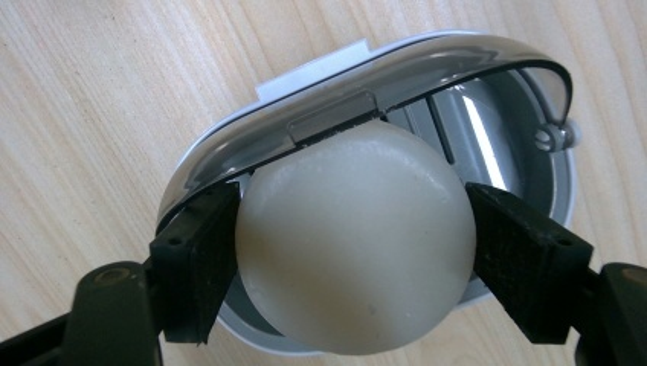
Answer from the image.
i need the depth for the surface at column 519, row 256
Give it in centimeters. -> 7.4 cm
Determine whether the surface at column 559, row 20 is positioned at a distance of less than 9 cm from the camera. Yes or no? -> no
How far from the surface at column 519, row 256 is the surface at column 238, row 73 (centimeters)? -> 12.2 cm
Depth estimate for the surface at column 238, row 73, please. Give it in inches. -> 5.6 in
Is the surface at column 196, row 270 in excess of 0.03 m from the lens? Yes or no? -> yes
